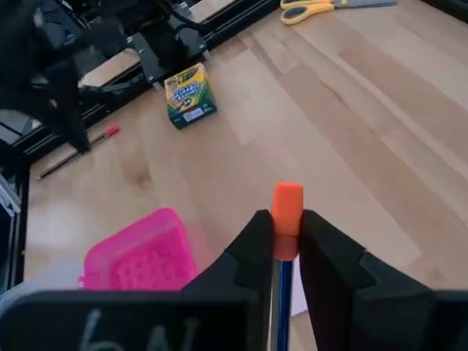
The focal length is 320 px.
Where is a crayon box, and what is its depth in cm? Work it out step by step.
Location: (188, 95)
Edges: (166, 107), (209, 85)
Size in the image = sqrt((209 - 166)**2 + (107 - 85)**2) = 48 px
True size ~ 7.6 cm
Depth = focal length * true size / size in the image = 320 * 7.6 / 48 = 50.7 cm
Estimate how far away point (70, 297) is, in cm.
3.4
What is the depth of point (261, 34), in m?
0.56
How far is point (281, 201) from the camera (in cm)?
10.1
